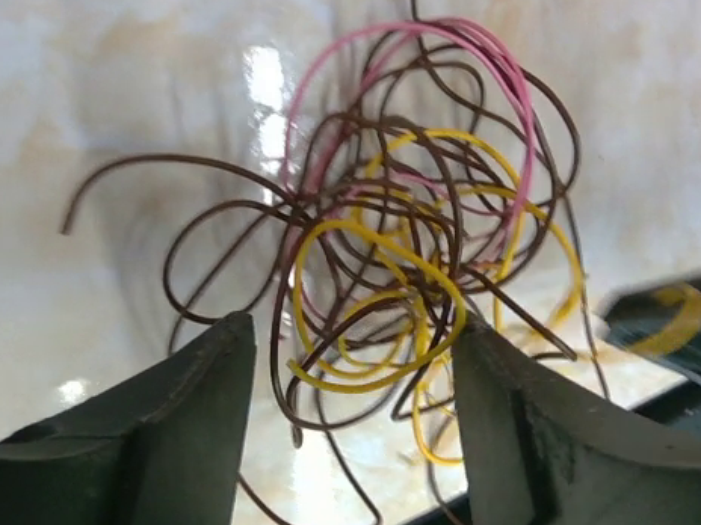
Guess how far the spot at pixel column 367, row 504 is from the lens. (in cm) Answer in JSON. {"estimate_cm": 21.5}
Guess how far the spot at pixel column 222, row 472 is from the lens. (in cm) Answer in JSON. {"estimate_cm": 11.7}
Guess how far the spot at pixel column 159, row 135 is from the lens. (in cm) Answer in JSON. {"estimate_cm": 14.6}
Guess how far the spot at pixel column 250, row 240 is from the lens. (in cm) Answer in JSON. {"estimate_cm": 16.6}
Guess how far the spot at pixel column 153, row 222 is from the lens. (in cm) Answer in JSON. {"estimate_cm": 15.1}
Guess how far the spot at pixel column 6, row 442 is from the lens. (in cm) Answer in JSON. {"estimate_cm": 7.0}
